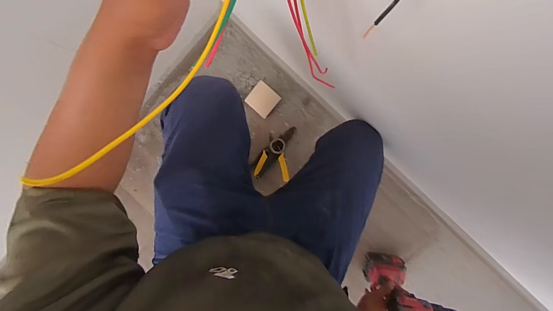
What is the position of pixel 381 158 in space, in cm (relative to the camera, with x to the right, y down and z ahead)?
(23.4, 0.7, 61.9)

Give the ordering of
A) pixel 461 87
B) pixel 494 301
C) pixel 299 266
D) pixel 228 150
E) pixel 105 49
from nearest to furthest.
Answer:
pixel 105 49, pixel 299 266, pixel 228 150, pixel 461 87, pixel 494 301

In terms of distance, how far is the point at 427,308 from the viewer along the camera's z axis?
615 millimetres

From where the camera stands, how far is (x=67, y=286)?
0.211 meters

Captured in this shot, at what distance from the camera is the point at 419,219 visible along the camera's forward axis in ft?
2.704

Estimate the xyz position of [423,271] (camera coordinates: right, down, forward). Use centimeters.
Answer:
(44.1, 34.8, 83.3)

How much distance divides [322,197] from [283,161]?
0.298 meters

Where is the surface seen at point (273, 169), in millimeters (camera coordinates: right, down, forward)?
(-8, 42, 847)

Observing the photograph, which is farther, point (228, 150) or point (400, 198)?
point (400, 198)

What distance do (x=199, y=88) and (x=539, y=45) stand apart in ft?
1.713

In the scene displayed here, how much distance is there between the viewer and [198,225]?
469mm

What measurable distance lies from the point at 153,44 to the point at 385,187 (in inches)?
31.06

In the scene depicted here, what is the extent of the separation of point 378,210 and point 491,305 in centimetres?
39.6

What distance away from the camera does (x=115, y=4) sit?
202 millimetres

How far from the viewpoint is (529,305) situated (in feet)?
2.454

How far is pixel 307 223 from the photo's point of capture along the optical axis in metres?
0.545

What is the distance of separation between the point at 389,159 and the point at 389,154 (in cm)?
2.0

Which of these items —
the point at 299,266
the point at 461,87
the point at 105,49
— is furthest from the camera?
the point at 461,87

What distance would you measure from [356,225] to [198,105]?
1.247ft

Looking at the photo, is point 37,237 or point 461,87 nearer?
point 37,237

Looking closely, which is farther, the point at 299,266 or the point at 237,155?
the point at 237,155

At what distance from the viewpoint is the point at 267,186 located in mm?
860

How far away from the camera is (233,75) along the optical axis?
86.4 cm
